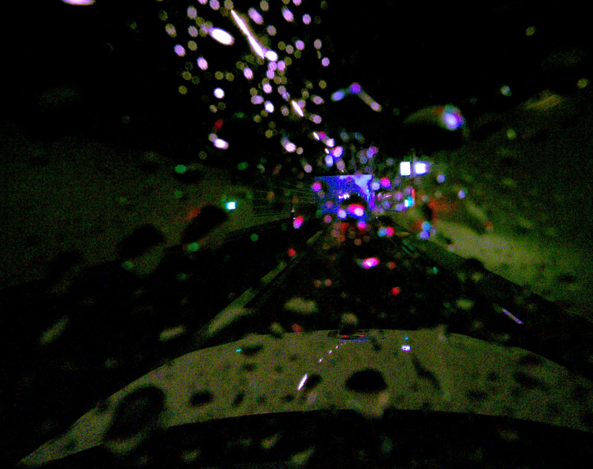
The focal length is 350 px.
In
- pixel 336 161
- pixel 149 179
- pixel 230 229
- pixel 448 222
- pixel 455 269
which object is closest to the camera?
pixel 455 269

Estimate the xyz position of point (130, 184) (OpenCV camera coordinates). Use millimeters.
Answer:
(-4584, -1412, 10488)

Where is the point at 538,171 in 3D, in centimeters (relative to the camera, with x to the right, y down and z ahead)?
(356, -90, 462)

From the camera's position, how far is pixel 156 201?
11.8 meters

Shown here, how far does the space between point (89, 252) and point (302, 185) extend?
2995 cm

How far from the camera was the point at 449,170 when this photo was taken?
8997 millimetres

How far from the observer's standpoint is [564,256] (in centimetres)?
419

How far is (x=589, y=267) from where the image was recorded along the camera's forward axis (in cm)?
370

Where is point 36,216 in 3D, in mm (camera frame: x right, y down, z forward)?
(-5060, -400, 7767)

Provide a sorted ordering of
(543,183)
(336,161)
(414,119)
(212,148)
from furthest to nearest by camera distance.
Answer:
(336,161) > (212,148) > (414,119) > (543,183)

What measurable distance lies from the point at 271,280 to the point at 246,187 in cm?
1388

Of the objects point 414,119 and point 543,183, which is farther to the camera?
point 414,119

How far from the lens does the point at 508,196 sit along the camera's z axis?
5.66m

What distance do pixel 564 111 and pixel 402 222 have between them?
1507cm

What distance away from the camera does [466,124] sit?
7.41m

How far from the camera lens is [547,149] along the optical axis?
4.33 metres

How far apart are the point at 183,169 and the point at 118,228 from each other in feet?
13.1

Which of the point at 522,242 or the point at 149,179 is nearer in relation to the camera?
the point at 522,242

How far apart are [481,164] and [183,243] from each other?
34.0ft

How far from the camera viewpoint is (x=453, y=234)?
9108 mm

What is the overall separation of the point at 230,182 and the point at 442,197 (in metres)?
11.3

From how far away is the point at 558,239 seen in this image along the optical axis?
4286 millimetres

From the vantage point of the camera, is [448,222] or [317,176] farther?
[317,176]
